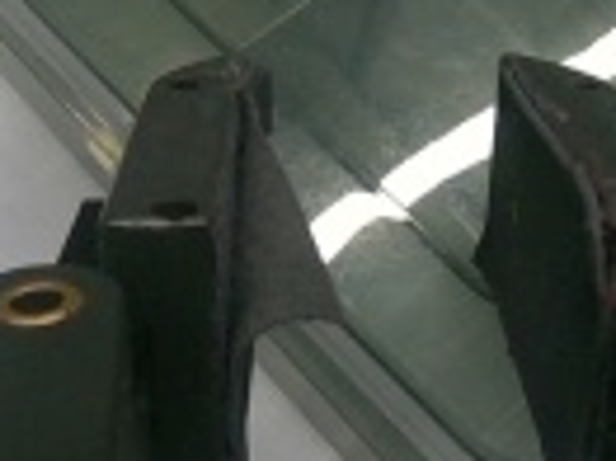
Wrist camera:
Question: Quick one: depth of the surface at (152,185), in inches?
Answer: 3 in

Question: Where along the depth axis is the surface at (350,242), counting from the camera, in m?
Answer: 0.12 m

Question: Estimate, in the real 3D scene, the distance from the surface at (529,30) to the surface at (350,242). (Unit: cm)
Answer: 4 cm

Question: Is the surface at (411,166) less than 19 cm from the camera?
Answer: Yes

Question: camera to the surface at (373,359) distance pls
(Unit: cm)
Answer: 12 cm

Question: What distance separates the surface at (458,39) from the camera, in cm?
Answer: 14 cm

